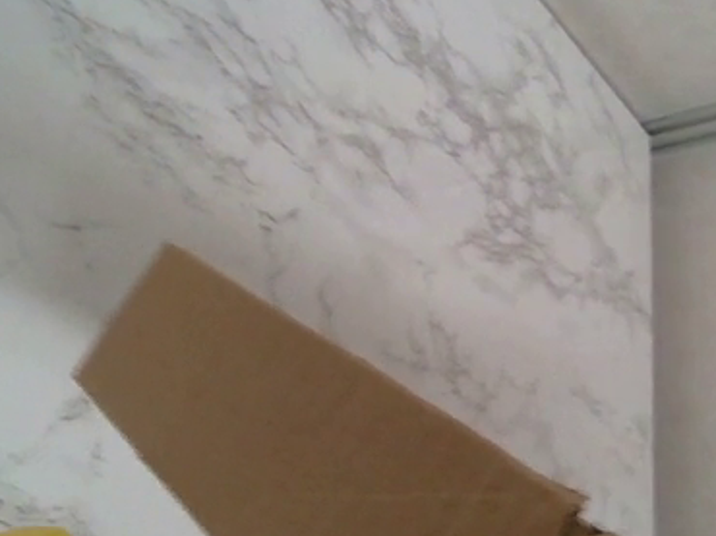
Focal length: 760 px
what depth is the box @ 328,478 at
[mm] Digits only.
150
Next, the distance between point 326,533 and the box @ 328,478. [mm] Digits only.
11
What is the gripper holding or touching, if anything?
No gripper can be clearly made out, so it isn't possible to tell whether it is holding anything.
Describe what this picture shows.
A plain brown cardboard box or piece of cardboard is seen against a white surface with grey marble veining, with a bit of something yellow in the bottom left corner.
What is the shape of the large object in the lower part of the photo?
Roughly rectangular, with straight edges
